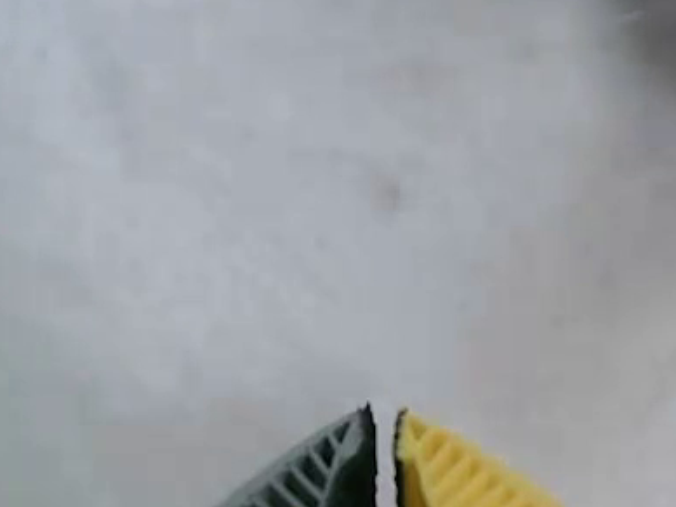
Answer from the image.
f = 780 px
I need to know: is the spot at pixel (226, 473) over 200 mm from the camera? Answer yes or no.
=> no
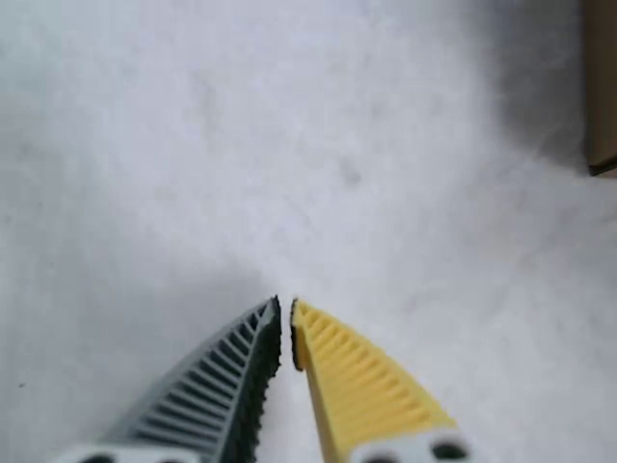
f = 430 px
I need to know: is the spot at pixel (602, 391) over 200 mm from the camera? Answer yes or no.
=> no
